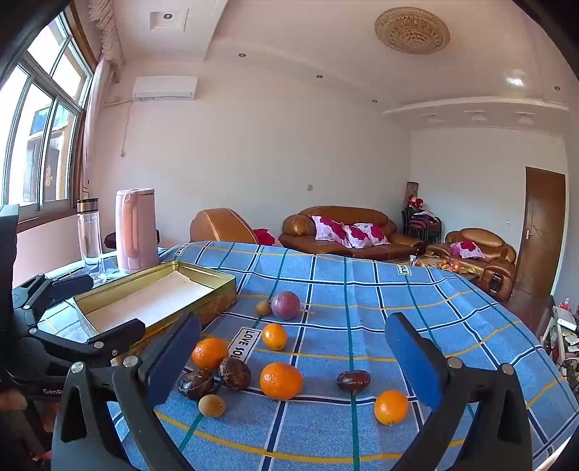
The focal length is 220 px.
Query: Which one is closer up, point (207,370) or point (257,280)?
a. point (257,280) b. point (207,370)
Result: b.
Query: Which one is closer up, point (178,160) or point (283,147)?
a. point (178,160) b. point (283,147)
Result: a.
Query: Which one is closer up, point (285,114) or point (128,156)?
a. point (128,156) b. point (285,114)
Result: a.
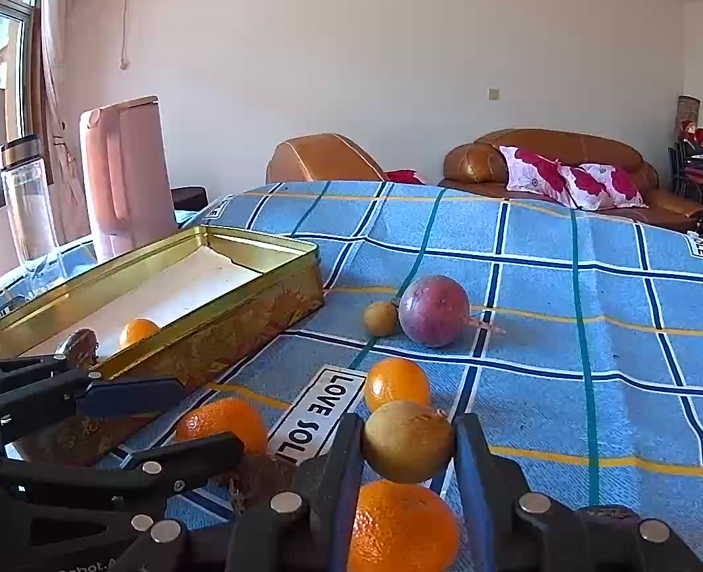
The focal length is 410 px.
Query: Which one is closer up, point (345,386) or point (233,84)?
a. point (345,386) b. point (233,84)
Result: a.
Query: Which one is closer up, point (265,469) or point (389,114)?
a. point (389,114) b. point (265,469)
Result: b.
Query: Which one is closer up, point (546,490) or point (646,262)?
a. point (646,262) b. point (546,490)
Result: b.
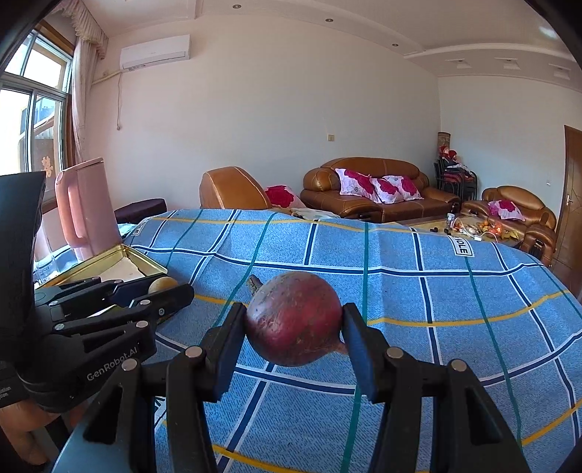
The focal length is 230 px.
Query: Which one is closer up, point (133,330) or point (325,76)?
a. point (325,76) b. point (133,330)
Result: b.
Query: Which one is closer up, point (193,129) or point (327,167)?
a. point (327,167) b. point (193,129)
Result: b.
Query: Which one is closer up, point (125,324) or point (475,233)?
a. point (125,324) b. point (475,233)
Result: a.
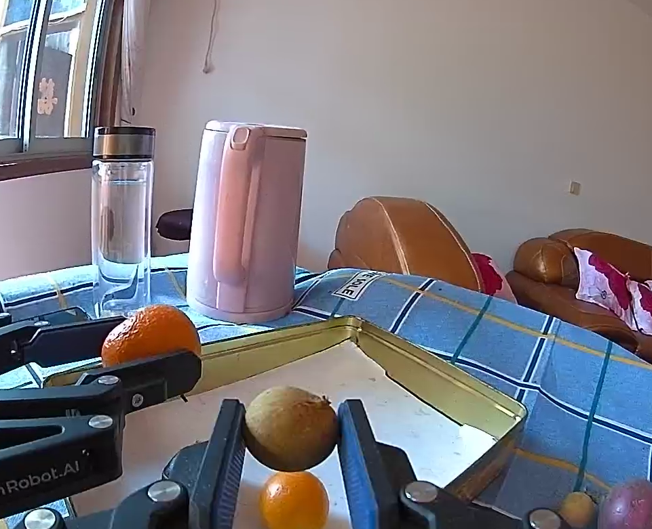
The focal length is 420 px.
Query: Which one is closer up, point (60,131) or point (612,155)?
a. point (612,155) b. point (60,131)
Result: b.
